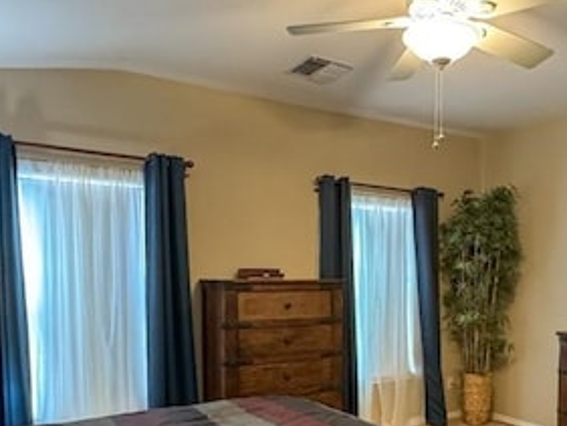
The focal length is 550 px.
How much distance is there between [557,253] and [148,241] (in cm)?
306

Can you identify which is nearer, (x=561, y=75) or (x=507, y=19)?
(x=507, y=19)

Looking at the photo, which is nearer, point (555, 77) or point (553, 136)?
point (555, 77)

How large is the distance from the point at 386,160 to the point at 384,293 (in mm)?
1075

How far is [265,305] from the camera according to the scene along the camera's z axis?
3483mm

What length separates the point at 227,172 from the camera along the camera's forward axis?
13.0ft

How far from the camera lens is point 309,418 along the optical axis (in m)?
2.17

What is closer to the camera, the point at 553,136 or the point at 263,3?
the point at 263,3

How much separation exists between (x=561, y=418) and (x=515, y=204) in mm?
1900

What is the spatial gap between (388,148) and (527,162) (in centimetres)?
119

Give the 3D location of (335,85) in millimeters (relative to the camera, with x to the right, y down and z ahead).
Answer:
(381, -799, 3809)

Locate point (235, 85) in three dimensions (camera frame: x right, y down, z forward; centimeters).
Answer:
(-28, -80, 395)

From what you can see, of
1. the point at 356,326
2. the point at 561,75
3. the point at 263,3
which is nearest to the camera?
the point at 263,3

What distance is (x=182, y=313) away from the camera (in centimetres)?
357

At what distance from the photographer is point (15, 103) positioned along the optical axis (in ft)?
11.5

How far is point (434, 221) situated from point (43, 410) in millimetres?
3152

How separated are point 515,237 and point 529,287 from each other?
445 millimetres

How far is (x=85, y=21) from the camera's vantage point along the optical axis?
3.00 meters

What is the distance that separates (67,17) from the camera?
116 inches

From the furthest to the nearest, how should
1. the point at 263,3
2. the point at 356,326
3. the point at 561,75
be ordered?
the point at 356,326, the point at 561,75, the point at 263,3

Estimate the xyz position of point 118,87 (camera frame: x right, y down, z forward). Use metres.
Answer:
(-0.96, -0.71, 3.74)

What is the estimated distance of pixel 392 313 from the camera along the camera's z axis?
436cm

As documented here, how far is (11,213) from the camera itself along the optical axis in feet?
10.7
